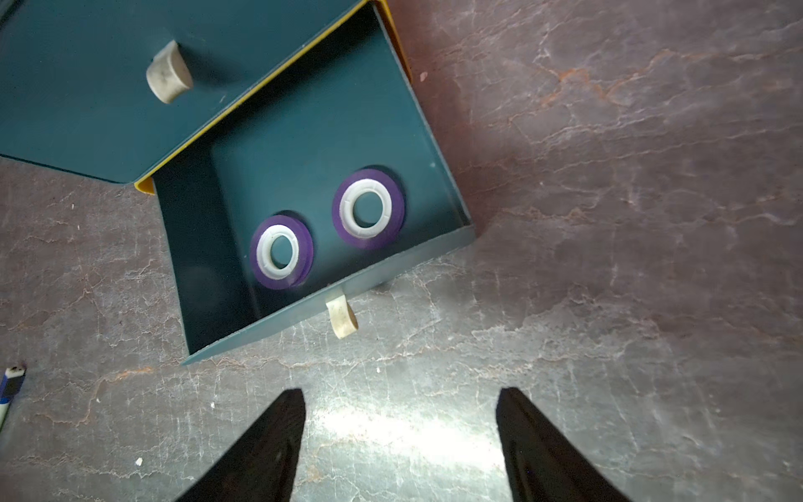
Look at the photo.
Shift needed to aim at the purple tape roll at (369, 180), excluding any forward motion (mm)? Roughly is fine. left 21 / up 36
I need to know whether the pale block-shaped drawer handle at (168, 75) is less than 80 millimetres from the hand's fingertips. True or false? false
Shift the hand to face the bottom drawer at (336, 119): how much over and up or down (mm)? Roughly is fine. left 50 / up 71
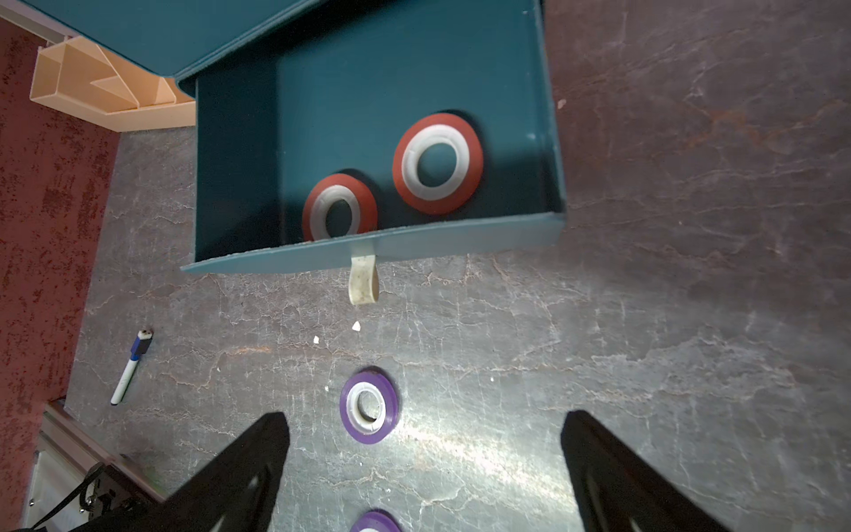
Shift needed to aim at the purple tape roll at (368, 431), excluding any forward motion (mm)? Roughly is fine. left 46 / down 148
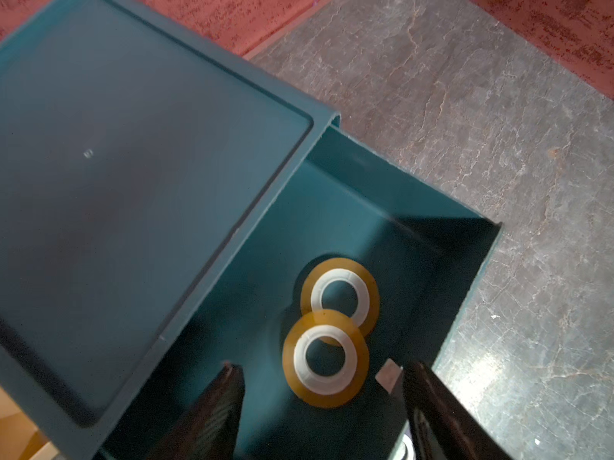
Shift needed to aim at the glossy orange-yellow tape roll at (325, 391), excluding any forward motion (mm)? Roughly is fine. right 1 / down 69
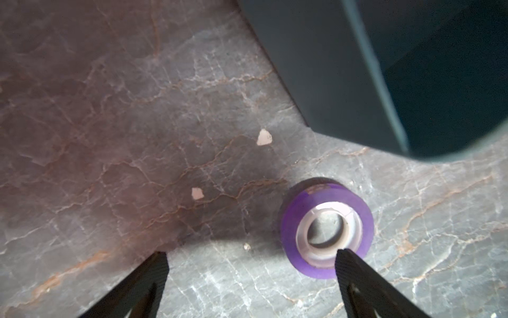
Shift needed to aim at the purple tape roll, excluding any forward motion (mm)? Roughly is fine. right 45 / up 27
